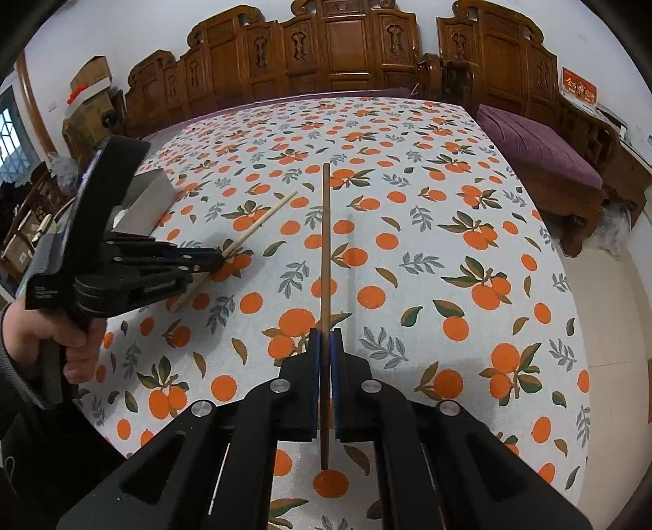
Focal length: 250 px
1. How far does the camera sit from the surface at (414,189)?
0.269 metres
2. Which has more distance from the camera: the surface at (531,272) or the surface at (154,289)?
The surface at (531,272)
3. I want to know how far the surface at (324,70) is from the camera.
0.946 metres
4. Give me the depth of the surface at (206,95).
1.123 metres
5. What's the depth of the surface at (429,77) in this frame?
0.496 metres
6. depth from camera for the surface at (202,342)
0.187 metres
